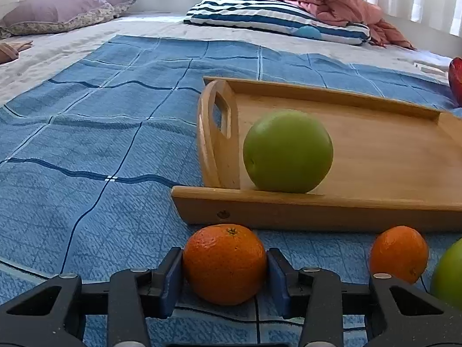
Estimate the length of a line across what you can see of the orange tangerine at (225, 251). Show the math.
Real span: about 3.7 cm
Opposite edges: (225, 223), (225, 305)
Span in the image = 305 - 223 = 82 px
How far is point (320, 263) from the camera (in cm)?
17.5
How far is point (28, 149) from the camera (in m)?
0.261
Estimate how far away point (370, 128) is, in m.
0.348
